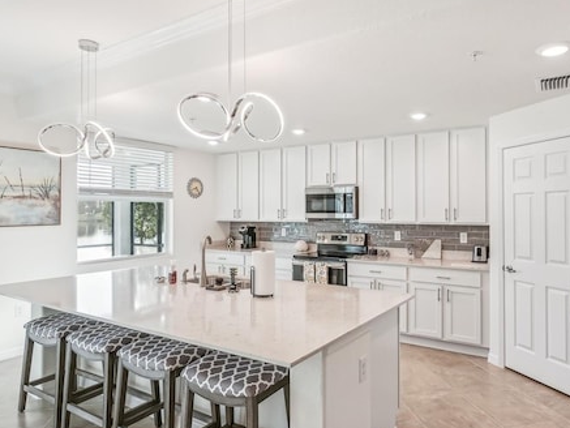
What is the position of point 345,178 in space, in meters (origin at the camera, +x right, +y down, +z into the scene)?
(0.75, -0.43, 4.91)

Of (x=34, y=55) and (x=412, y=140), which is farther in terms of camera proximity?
(x=412, y=140)

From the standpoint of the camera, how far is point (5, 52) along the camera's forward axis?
10.3 feet

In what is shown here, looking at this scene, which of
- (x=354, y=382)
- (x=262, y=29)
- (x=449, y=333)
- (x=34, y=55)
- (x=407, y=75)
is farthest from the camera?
(x=449, y=333)

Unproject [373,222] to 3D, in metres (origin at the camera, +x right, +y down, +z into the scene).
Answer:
(1.06, 0.10, 4.73)

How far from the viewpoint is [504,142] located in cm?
343

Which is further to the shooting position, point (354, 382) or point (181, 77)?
point (181, 77)

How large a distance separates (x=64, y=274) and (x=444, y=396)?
12.7 ft

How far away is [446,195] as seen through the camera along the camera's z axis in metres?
4.18

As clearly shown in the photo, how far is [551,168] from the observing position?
3.03m

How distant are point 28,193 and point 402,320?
3943 mm

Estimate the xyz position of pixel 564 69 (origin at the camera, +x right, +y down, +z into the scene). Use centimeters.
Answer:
(176, -91, 241)

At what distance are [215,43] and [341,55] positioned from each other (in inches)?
28.8

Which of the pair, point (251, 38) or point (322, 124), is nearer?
point (251, 38)

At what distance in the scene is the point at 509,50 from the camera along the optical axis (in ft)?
7.12

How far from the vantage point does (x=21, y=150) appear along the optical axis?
13.7ft

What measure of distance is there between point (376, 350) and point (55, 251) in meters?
3.58

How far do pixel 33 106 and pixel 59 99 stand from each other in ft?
1.73

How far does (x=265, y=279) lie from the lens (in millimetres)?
2523

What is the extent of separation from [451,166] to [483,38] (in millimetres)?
2269

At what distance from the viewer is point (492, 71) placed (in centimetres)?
250

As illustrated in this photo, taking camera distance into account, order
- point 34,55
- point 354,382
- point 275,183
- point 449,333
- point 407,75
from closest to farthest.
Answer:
point 354,382 < point 407,75 < point 34,55 < point 449,333 < point 275,183

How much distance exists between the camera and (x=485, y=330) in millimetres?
3682
